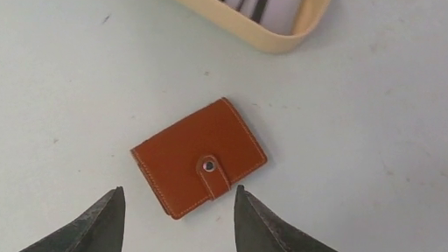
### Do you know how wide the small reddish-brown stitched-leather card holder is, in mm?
104

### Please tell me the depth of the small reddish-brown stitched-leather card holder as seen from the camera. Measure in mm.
342

